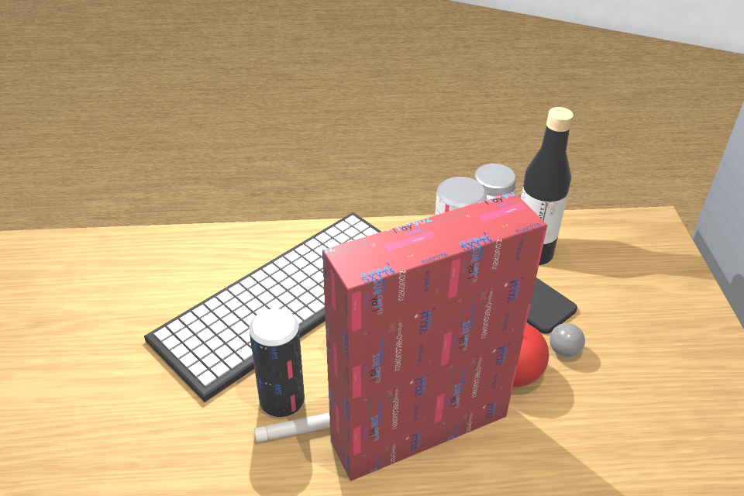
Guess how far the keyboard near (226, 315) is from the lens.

Around 0.989 m.

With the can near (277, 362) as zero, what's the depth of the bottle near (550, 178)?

Around 0.169 m.

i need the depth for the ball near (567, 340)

Around 0.933 m.

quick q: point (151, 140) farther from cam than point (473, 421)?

Yes.

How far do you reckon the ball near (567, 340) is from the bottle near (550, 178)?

Around 0.209 m.

